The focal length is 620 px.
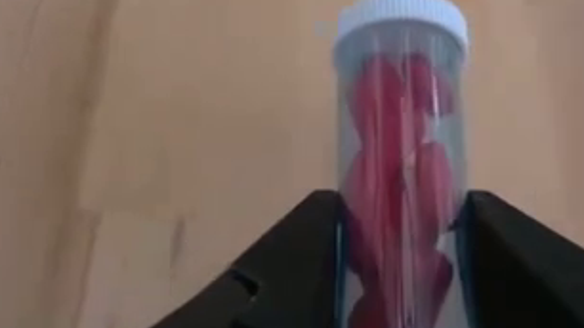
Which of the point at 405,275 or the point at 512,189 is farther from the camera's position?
the point at 512,189

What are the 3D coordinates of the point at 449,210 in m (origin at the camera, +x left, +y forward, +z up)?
(-0.026, 0.098, -0.007)

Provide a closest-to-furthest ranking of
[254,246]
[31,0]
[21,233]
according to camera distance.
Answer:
[254,246], [21,233], [31,0]

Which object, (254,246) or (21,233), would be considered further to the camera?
(21,233)

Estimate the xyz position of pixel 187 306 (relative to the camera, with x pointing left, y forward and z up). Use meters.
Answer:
(0.011, 0.068, -0.015)

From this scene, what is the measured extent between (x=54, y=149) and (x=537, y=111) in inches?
4.53

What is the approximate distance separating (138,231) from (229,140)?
0.027 m

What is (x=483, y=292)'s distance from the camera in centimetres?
9.2

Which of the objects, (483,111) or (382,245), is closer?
(382,245)

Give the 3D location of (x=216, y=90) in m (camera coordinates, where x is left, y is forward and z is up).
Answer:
(0.017, 0.142, 0.017)

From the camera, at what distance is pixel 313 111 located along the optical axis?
0.144 m

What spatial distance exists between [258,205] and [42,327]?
0.149 ft

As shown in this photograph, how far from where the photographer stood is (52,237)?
0.124 metres

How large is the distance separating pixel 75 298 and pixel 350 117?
61 mm

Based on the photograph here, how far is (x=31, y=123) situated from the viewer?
0.133m

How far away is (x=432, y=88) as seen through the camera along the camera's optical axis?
0.105 m

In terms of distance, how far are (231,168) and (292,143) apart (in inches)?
0.59

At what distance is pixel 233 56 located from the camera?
0.481 feet

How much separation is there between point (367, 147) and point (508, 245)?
1.20 inches

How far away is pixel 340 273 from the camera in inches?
3.88

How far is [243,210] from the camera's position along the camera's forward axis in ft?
0.433

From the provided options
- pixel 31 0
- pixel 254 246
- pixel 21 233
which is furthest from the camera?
pixel 31 0

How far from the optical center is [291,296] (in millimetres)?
69
